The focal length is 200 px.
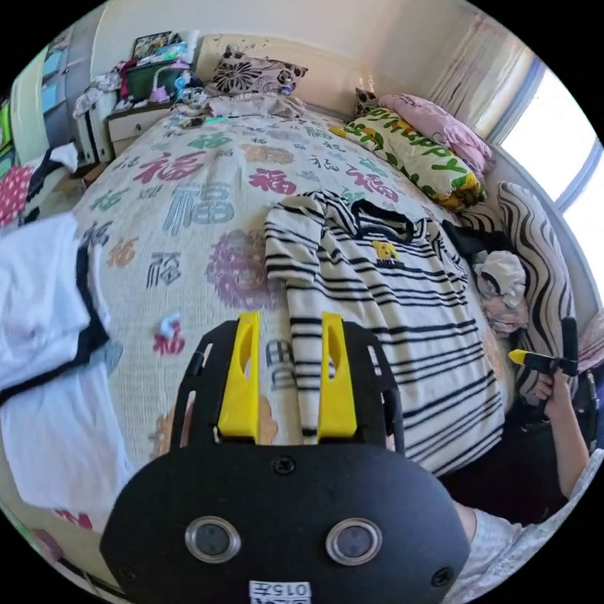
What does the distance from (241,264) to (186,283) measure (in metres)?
0.103

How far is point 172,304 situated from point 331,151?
90.8cm

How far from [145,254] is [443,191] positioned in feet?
4.137

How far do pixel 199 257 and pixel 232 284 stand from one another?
8.5 cm

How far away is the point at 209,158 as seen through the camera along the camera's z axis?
0.491m

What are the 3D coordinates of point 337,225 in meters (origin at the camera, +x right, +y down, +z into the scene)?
(0.084, -0.179, 0.444)

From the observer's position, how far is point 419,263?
0.492 meters

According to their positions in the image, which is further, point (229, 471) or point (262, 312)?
point (262, 312)

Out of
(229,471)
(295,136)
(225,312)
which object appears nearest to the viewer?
(229,471)

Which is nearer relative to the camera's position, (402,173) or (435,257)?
(435,257)

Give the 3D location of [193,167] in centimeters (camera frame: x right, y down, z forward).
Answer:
(-31.3, -40.1, 45.7)

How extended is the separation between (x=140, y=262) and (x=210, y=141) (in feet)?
1.985

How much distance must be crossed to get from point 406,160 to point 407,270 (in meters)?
0.939

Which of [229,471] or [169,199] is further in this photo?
[169,199]

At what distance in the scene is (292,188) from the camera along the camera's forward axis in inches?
19.85

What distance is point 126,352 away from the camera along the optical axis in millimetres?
219

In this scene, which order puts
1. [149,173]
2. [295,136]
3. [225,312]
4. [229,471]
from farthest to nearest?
1. [295,136]
2. [149,173]
3. [225,312]
4. [229,471]

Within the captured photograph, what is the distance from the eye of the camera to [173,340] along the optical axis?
252mm

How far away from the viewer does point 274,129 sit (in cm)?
76.7

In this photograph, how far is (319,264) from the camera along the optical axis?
385 mm

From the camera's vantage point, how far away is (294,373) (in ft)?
0.929

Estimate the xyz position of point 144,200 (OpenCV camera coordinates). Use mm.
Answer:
(-378, -253, 354)

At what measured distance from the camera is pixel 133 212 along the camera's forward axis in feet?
1.078
